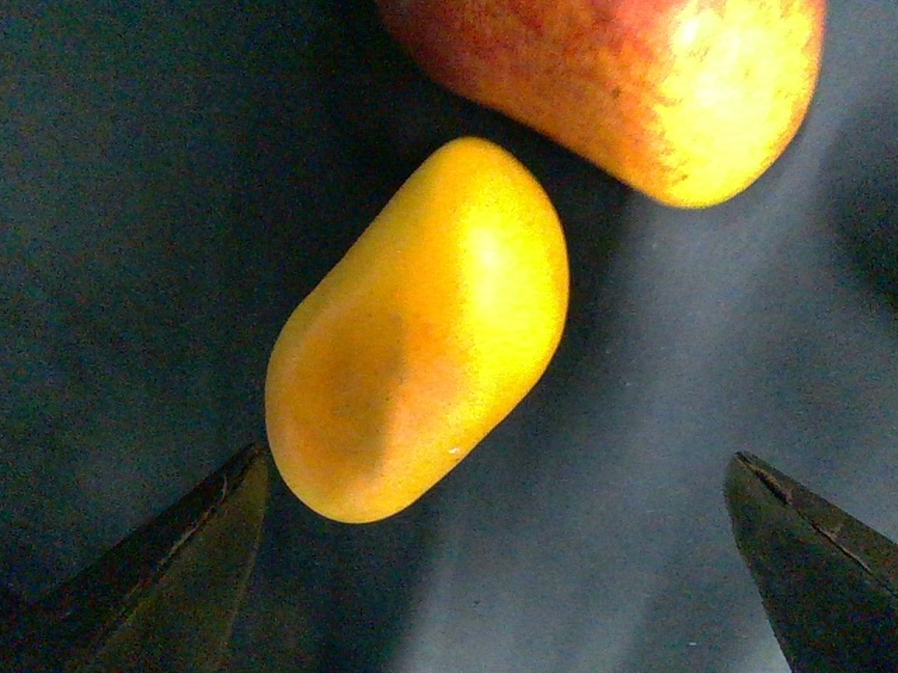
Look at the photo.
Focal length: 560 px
To get the tool pointing straight at the oblong orange-yellow fruit at pixel (418, 342), which way do I go and by how much?
1.5 centimetres left; 0.4 centimetres up.

The oblong orange-yellow fruit at pixel (418, 342) — how far ahead of the fingertips along the approach axis?
1. 3.7 centimetres
2. 6.9 centimetres
1

